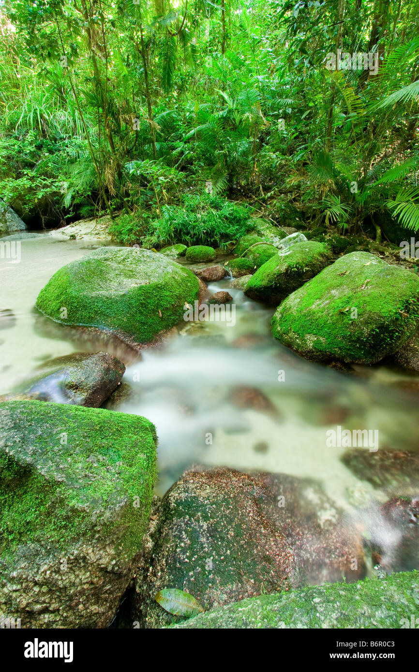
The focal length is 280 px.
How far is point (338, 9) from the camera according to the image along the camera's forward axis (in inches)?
191

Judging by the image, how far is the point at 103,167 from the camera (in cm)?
854

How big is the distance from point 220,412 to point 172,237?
5852 mm

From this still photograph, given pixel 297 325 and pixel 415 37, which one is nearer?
pixel 297 325

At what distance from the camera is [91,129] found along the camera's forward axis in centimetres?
873

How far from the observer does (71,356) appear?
328 centimetres

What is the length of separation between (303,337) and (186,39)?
8586 mm

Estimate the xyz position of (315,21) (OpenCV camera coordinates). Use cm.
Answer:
(183, -545, 491)

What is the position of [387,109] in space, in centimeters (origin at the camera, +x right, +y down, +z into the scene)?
(295, -375, 470)

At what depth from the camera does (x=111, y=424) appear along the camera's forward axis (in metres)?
1.88

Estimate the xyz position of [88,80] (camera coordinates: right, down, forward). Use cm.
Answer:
(-297, -631, 698)

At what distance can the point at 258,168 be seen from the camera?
799 centimetres

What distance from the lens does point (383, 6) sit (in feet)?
16.8

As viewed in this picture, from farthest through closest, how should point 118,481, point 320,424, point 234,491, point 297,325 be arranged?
point 297,325 → point 320,424 → point 234,491 → point 118,481

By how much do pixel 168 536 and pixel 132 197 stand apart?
880cm

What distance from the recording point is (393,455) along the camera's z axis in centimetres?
234

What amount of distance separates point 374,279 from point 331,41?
17.0ft

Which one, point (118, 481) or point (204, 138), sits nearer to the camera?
point (118, 481)

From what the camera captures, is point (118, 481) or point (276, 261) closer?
point (118, 481)

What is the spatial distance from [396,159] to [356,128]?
117 cm

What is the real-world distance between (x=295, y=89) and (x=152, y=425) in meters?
7.63

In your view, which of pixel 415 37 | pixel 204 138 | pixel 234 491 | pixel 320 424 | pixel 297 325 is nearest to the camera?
pixel 234 491

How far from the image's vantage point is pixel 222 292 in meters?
4.98
